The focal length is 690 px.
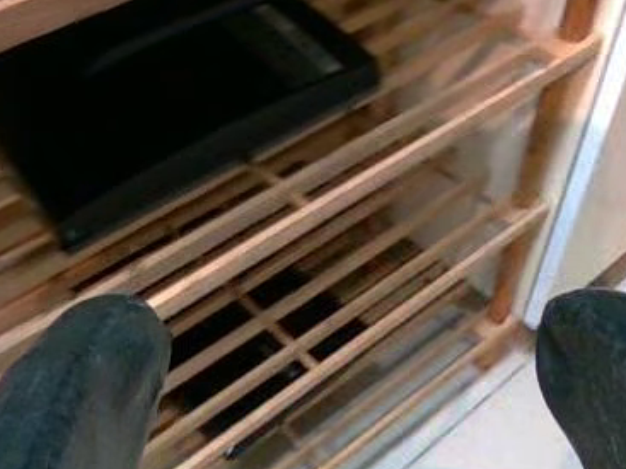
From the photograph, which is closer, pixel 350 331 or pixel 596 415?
pixel 596 415

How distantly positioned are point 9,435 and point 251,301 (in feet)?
1.971

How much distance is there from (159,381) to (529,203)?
65.4 centimetres

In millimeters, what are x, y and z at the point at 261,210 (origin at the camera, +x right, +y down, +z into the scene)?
(-33, -15, 442)

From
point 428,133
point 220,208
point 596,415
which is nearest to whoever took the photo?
point 596,415

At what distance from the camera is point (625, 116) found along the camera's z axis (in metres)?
0.638

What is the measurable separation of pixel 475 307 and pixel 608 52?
1.174ft

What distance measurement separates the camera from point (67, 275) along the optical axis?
42.6cm

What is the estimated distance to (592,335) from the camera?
8.5cm

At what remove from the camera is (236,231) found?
437 mm

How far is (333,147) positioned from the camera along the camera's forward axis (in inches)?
19.53

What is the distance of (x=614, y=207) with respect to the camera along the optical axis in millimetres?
769

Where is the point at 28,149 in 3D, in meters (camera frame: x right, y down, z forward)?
(-0.181, -0.054, 0.431)

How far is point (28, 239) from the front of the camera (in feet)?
1.456

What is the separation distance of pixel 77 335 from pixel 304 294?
0.569 meters

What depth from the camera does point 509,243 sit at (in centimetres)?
70.0

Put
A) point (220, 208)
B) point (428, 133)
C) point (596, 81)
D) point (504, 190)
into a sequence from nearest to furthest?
point (220, 208) < point (428, 133) < point (596, 81) < point (504, 190)

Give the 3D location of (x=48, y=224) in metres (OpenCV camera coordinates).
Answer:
(-0.159, -0.006, 0.406)

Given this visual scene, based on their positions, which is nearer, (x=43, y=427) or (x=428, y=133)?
(x=43, y=427)

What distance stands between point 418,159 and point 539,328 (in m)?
0.394

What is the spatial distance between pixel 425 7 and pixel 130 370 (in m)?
0.609

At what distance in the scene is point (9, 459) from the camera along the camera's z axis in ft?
0.194

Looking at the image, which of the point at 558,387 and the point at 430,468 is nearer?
the point at 558,387
